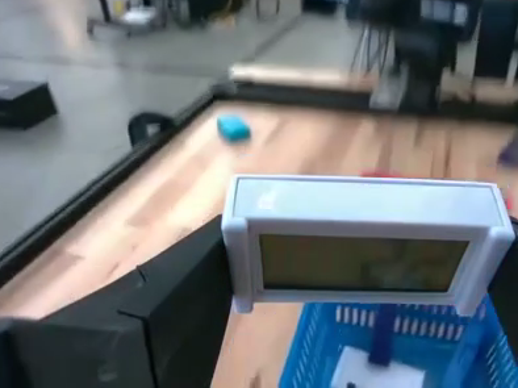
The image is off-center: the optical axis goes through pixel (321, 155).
Report the vector from the camera to the white digital timer as three numbers in millimeters, with axes x right, y up, z backward. Answer: (3, -17, -89)
